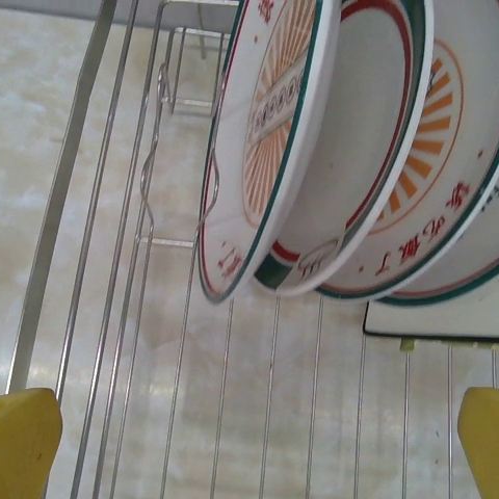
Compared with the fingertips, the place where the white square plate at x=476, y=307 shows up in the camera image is higher.
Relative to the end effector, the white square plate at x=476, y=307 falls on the right.
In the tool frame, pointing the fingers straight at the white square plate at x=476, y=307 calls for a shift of 112mm to the right and 43mm down.
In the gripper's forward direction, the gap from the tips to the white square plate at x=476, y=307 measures 107mm.
